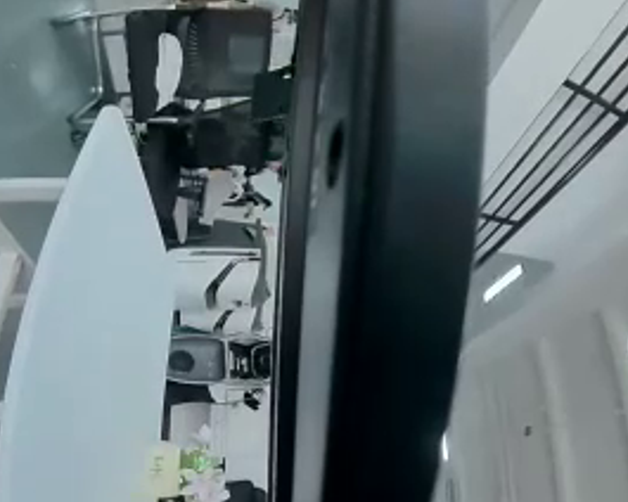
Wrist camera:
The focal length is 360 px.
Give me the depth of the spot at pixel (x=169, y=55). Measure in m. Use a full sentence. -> The spot at pixel (x=169, y=55) has a depth from the camera of 1.63 m.
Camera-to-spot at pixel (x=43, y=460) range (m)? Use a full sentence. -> The spot at pixel (x=43, y=460) is at a depth of 0.25 m.
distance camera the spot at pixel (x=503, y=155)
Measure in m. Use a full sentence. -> The z-distance from the camera to the spot at pixel (x=503, y=155) is 2.50 m.
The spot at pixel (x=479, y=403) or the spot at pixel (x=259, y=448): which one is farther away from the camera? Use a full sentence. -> As for the spot at pixel (x=479, y=403) and the spot at pixel (x=259, y=448), the farther away is the spot at pixel (x=479, y=403).
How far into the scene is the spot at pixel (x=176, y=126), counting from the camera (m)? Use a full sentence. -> The spot at pixel (x=176, y=126) is at a depth of 1.70 m.
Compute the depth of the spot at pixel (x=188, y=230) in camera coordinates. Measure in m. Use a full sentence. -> The z-distance from the camera to the spot at pixel (x=188, y=230) is 2.64 m.
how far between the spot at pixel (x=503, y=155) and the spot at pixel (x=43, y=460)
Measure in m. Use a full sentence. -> The vector from the spot at pixel (x=503, y=155) to the spot at pixel (x=43, y=460) has a length of 2.90 m.
